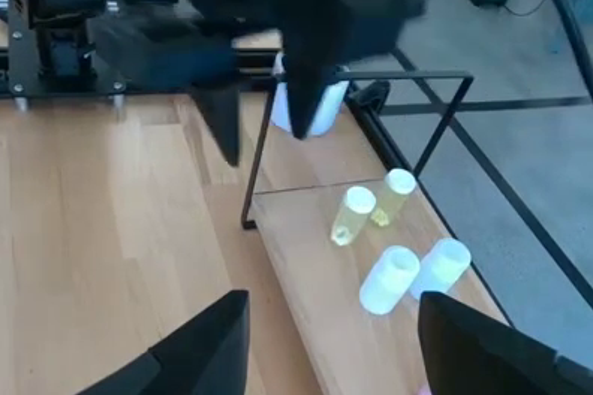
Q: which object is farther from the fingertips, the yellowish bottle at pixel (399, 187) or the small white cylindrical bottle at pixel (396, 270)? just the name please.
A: yellowish bottle
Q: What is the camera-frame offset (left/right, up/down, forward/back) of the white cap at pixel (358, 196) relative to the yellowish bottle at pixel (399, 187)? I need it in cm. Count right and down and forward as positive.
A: -4.2, 1.1, -2.6
